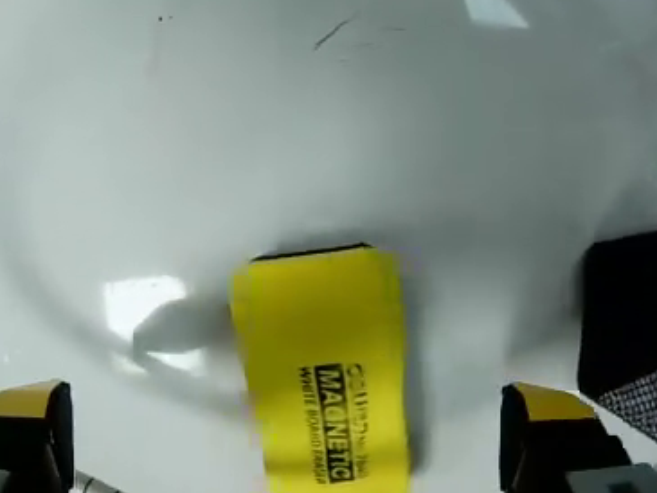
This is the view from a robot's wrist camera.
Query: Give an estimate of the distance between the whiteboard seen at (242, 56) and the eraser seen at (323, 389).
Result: 4.7 in
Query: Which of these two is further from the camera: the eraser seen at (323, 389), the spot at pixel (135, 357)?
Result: the spot at pixel (135, 357)
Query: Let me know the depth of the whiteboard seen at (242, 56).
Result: 5.0 in
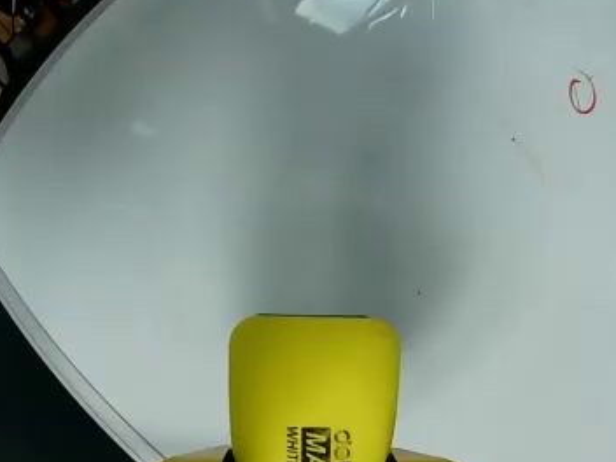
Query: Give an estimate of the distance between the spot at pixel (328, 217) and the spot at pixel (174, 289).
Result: 3.4 in
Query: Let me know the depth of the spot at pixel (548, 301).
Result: 6.6 in
